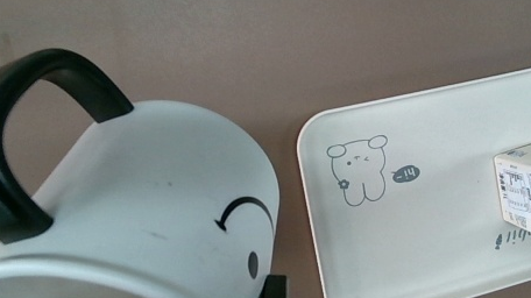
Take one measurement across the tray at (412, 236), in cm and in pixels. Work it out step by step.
True size ~ 21.9 cm
Edges: (435, 89), (478, 294)
Size in pixels = sqrt((478 - 435)**2 + (294 - 89)**2) = 209 px
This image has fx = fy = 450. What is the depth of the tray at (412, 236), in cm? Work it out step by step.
Depth = focal length * true size / size in pixels = 450 * 21.9 / 209 = 47.2 cm
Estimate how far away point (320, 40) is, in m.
0.407
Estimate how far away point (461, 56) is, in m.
0.432
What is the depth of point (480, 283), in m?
0.466
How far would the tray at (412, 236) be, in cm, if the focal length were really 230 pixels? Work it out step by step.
Depth = focal length * true size / size in pixels = 230 * 21.9 / 209 = 24.1 cm
